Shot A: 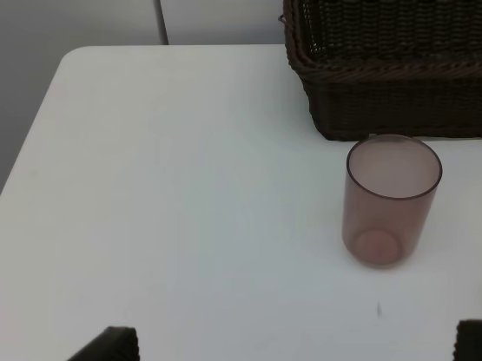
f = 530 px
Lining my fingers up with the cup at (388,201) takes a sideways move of seven centimetres to the right.
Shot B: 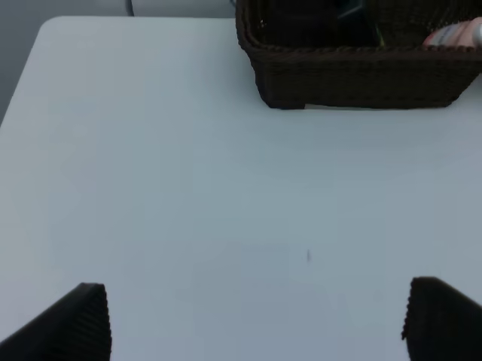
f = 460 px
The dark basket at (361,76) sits forty-two centimetres from the gripper's fingertips.
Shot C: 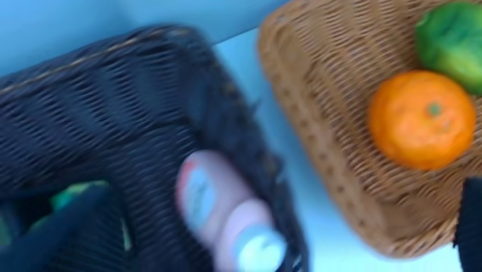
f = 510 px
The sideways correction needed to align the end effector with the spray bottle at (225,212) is three centimetres to the left.
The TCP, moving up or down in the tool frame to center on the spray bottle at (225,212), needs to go twelve centimetres down.
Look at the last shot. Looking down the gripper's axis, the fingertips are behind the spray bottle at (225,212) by fourteen centimetres.
